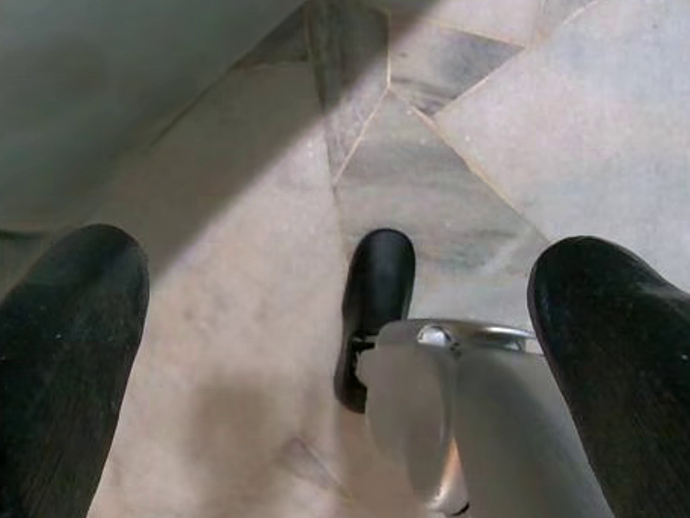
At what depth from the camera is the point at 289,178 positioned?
642mm

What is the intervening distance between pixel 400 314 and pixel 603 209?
24.2 centimetres

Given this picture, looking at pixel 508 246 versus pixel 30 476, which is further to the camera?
pixel 508 246

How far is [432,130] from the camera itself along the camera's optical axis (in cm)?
64.5

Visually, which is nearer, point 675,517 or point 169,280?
point 675,517

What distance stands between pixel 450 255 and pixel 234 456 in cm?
31.5

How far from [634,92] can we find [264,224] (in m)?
0.411

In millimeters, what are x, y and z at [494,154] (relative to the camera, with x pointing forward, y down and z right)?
(651, -110, 155)

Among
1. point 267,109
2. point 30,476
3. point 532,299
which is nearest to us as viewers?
point 30,476

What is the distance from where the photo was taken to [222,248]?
2.117ft

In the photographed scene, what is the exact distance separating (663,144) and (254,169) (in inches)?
16.92

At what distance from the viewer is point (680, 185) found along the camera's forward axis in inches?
26.25

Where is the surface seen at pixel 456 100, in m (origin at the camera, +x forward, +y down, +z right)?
(0.643, -0.166, 0.116)

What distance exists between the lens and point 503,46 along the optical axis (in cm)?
64.1

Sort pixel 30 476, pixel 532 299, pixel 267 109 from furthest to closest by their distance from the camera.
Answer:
pixel 267 109 > pixel 532 299 > pixel 30 476

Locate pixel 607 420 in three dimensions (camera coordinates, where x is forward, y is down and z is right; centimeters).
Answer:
(8.2, 2.0, 3.3)

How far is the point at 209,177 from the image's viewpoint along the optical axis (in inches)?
25.08

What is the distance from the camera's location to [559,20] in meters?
0.642

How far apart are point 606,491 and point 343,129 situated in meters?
0.579

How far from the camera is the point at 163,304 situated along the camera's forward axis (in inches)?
25.52

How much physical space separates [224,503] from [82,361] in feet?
2.154

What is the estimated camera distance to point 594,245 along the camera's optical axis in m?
0.099

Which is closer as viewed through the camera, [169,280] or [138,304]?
[138,304]
